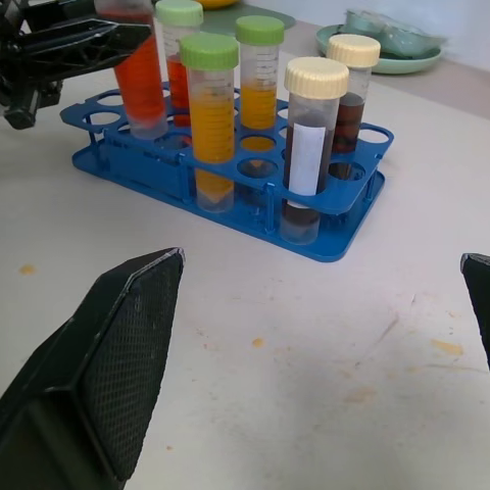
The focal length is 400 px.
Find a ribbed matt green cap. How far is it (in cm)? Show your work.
Pixel: (254, 30)
Opposite edges: (236, 30), (284, 30)
Size in the image = 284 - 236 = 48 px
True size: about 3.3 cm
Depth = focal length * true size / size in the image = 400 * 3.3 / 48 = 27.5 cm
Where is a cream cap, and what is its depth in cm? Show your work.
Pixel: (313, 77)
Opposite edges: (285, 74), (347, 82)
Size in the image = sqrt((347 - 285)^2 + (82 - 74)^2) = 63 px
True size: about 3.3 cm
Depth = focal length * true size / size in the image = 400 * 3.3 / 63 = 21.0 cm
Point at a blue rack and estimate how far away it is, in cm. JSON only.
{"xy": [154, 167], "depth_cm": 29.1}
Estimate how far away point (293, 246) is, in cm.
27.7
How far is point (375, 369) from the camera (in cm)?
21.4
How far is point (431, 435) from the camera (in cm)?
19.0
